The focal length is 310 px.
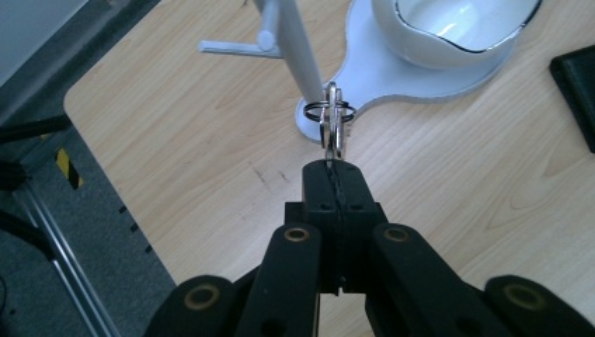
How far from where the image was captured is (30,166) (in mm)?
1197

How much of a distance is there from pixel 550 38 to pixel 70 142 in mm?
1439

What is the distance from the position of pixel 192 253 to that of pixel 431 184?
0.261m

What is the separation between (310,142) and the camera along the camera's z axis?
0.329 meters

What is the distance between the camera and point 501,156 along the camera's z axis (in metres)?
0.286

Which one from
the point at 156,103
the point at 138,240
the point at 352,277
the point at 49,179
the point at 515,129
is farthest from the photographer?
the point at 49,179

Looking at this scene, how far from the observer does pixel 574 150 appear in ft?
0.900

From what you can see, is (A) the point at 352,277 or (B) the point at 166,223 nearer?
(A) the point at 352,277

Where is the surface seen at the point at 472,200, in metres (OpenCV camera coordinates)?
(0.164, 0.029, 0.285)

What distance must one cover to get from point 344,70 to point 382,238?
279 mm

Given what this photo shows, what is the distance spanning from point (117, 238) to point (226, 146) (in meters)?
0.941

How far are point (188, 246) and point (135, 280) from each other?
33.64 inches

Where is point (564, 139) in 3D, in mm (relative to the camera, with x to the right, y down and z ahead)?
(245, -27, 278)

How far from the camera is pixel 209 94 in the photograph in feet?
1.205

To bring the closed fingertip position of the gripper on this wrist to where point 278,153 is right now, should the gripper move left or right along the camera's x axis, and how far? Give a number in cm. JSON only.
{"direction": "left", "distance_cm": 3.1}

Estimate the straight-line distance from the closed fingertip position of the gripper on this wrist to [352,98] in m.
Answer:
0.221

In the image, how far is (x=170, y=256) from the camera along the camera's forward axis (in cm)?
34.2

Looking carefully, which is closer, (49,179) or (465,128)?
(465,128)

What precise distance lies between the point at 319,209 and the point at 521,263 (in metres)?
0.280

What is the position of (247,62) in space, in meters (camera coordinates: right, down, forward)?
(-0.060, -0.127, 0.364)

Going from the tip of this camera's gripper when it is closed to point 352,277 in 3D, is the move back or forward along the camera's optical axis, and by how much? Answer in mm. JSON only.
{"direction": "back", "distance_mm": 33}

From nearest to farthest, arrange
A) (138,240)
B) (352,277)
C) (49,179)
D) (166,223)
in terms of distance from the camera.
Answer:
(352,277), (166,223), (138,240), (49,179)

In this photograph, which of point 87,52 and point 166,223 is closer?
point 166,223

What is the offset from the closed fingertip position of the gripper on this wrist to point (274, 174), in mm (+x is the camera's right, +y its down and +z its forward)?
(-35, -1, 219)

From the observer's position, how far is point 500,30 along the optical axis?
25.8 centimetres

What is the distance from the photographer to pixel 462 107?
0.302m

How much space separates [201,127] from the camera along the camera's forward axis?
36.2 cm
